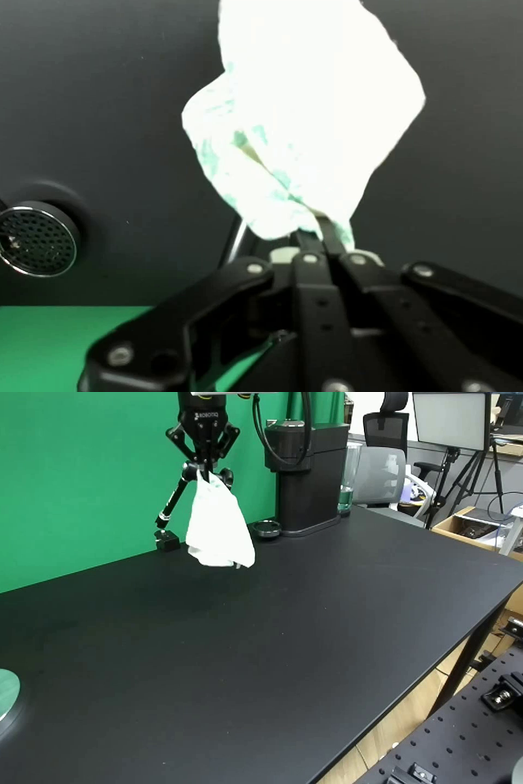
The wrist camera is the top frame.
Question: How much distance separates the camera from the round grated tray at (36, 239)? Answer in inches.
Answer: 16 in.

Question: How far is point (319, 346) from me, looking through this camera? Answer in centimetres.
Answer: 8 cm.

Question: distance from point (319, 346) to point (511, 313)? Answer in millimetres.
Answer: 57 mm.

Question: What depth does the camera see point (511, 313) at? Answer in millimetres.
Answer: 105 mm.

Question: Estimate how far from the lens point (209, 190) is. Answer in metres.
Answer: 0.43 m.

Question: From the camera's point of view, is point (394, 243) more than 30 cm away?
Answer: Yes.

